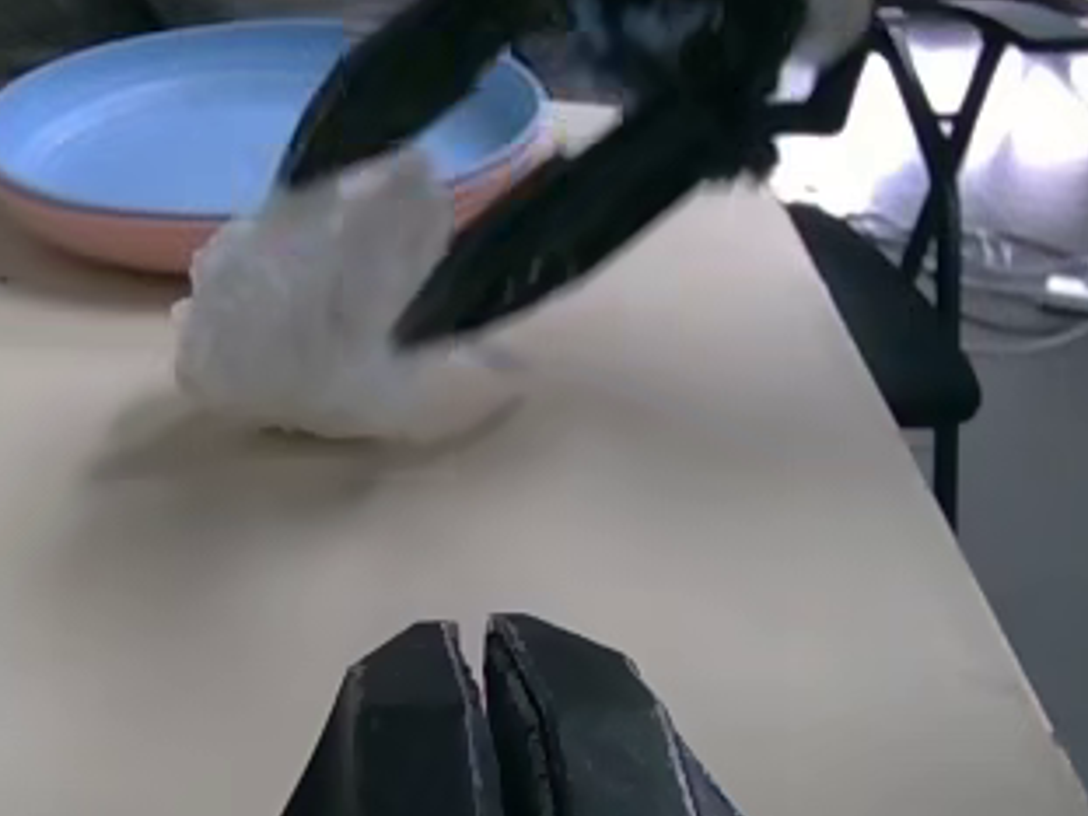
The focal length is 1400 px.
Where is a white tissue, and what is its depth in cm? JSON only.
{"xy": [309, 281], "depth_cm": 30.5}
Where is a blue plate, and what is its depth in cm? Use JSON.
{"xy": [152, 124], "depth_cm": 51.3}
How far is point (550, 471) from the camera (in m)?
0.319
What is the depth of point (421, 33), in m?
0.294
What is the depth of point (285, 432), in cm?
33.9
